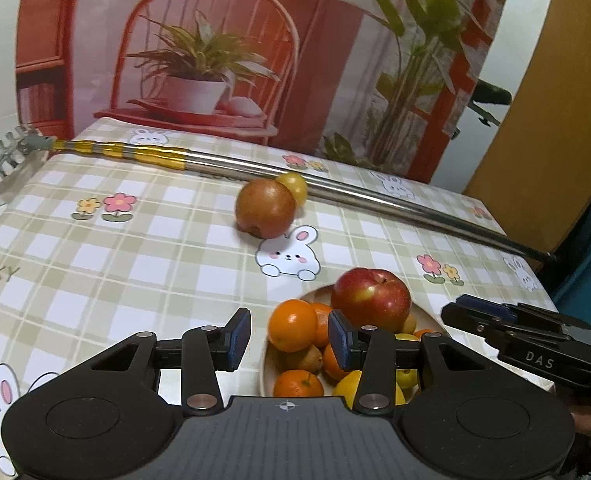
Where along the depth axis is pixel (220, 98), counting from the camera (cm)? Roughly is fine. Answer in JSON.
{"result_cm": 60}
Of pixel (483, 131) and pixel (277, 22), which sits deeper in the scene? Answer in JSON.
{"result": "pixel (483, 131)"}
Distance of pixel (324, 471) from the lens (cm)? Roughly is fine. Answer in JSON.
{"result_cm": 4}
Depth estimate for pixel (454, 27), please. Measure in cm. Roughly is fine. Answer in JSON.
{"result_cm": 51}
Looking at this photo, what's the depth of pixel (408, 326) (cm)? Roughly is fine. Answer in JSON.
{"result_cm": 25}
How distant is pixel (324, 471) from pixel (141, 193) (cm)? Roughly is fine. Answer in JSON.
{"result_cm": 36}
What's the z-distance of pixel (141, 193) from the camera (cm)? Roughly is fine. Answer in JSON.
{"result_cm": 32}
